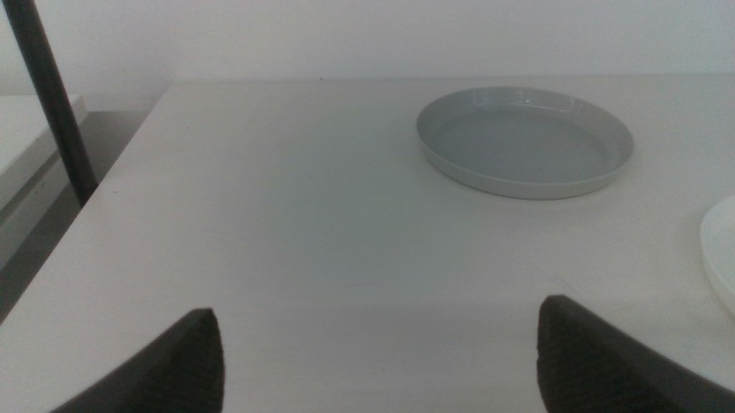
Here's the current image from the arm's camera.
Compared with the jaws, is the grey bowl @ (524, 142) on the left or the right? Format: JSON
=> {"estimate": "right"}
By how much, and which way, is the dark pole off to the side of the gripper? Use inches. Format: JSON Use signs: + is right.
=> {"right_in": -9.6}
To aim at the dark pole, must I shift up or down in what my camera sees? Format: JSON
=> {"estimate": "up"}
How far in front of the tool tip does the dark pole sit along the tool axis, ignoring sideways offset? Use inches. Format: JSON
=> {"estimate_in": 11.5}
